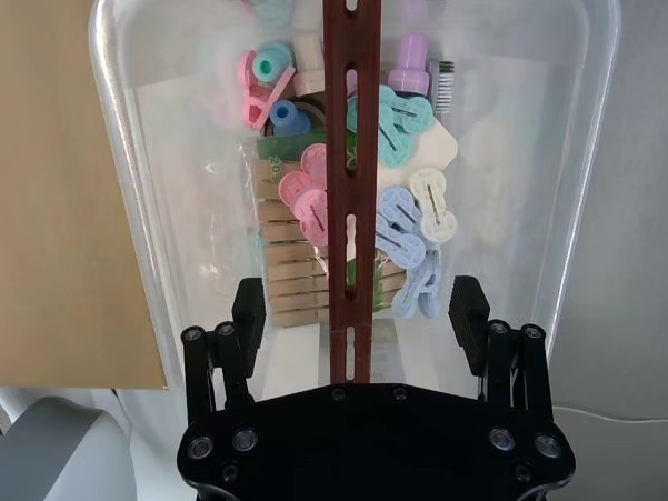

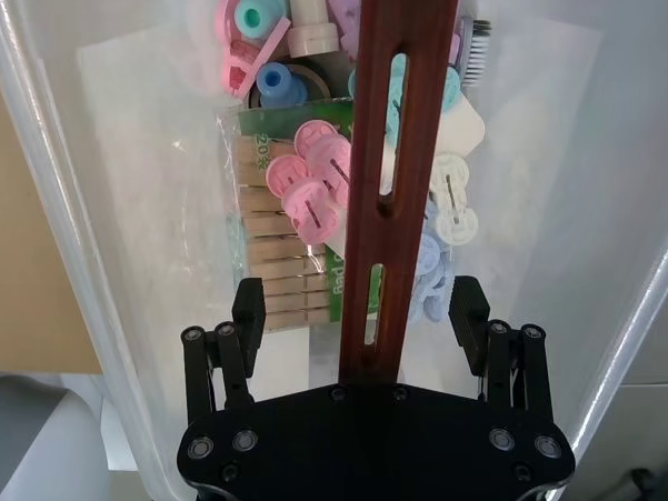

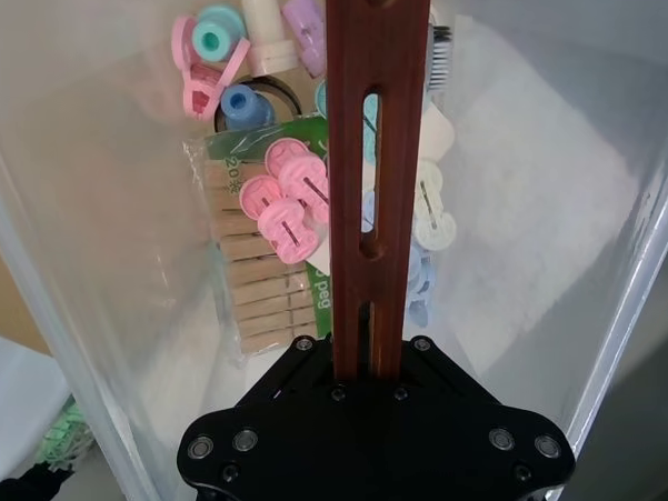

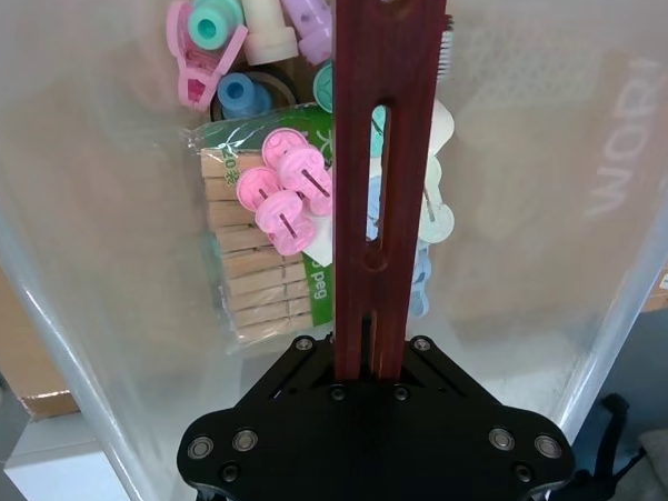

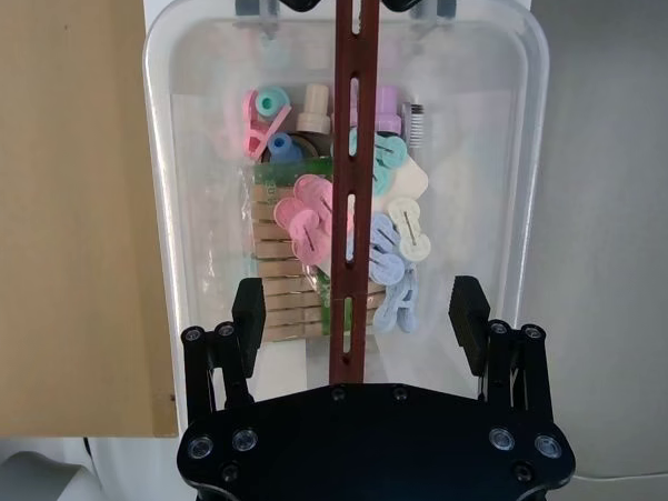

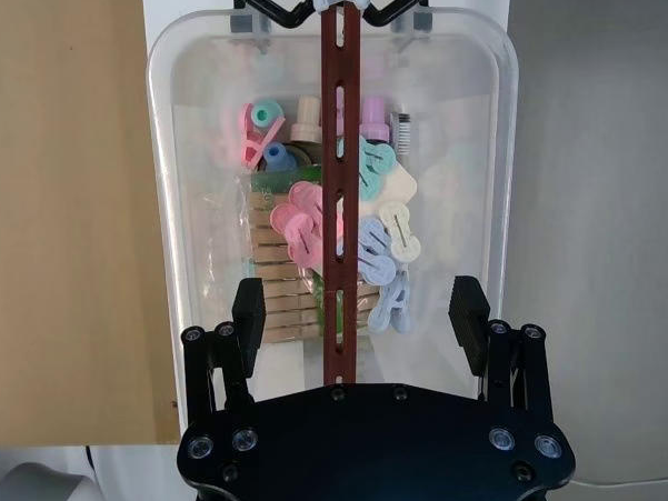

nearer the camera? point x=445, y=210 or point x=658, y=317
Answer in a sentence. The nearer one is point x=445, y=210.
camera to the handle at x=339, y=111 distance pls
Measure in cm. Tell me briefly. Around 20.7 centimetres.
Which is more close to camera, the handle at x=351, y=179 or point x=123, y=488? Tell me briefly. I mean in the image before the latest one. Looks like the handle at x=351, y=179.
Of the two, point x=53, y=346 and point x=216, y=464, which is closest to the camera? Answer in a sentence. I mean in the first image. That's point x=216, y=464.
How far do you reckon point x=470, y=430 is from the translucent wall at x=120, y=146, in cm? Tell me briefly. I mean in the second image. Just about 22.5 centimetres.
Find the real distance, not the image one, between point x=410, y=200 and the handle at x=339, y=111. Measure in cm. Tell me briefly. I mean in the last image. roughly 19.1 centimetres
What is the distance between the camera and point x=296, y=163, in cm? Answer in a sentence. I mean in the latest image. That's 35.5 centimetres.
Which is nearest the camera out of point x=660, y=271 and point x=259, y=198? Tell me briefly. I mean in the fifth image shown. Point x=259, y=198, I think.
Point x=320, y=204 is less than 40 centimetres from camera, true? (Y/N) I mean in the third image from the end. Y.
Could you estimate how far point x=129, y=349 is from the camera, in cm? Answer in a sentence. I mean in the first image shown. I'd estimate 45.3 centimetres.
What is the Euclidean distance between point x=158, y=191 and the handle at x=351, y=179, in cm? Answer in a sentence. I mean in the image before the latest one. It comes to 9.9 centimetres.
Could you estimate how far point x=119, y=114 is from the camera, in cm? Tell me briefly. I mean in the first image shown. Close to 17.3 centimetres.
